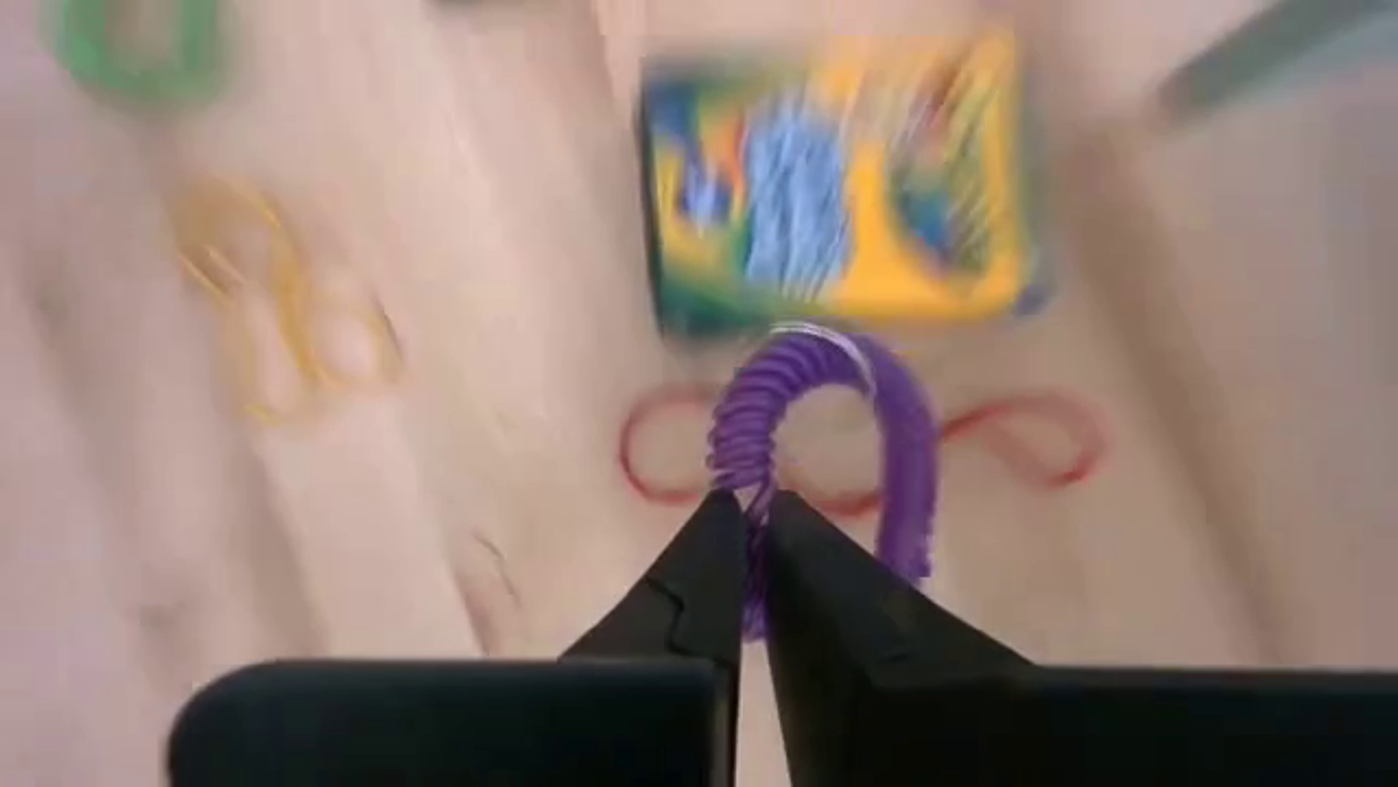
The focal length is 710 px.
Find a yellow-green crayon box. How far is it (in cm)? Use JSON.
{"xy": [833, 156], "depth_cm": 19.0}
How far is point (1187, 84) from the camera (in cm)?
21.5
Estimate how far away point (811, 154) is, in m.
0.190
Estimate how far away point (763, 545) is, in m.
0.091
